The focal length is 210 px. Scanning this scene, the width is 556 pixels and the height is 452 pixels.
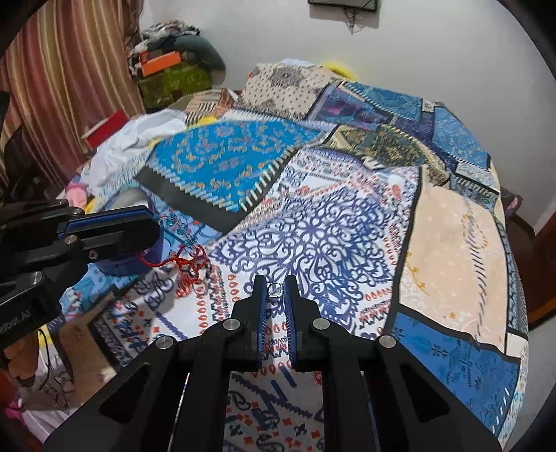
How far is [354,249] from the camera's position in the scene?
14.9cm

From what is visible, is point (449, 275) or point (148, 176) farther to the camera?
point (148, 176)

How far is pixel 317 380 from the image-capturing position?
98 mm

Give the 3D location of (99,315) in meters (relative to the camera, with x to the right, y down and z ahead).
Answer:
(-0.130, 0.065, 0.115)

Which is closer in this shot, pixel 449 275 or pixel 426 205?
pixel 449 275

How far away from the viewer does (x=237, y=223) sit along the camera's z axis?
0.722ft

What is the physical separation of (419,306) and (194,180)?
0.934ft

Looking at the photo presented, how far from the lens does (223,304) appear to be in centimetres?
13.2

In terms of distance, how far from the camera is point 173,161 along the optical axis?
0.920ft

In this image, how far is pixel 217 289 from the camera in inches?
5.43

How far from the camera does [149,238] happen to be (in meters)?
0.103

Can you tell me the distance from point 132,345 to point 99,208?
33.7cm

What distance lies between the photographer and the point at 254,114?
507mm

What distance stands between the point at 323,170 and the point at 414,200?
0.382 ft

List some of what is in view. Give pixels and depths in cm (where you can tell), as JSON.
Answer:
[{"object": "orange box", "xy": [160, 62], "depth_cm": 97.7}, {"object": "bracelet", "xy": [184, 243]}, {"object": "patchwork bedspread", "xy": [312, 226], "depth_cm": 15.7}, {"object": "small silver ring", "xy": [274, 288]}]

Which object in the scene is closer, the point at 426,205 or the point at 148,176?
the point at 426,205

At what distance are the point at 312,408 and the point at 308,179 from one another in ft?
0.744

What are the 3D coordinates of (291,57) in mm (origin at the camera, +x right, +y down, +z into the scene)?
(138, -1163, 1095)
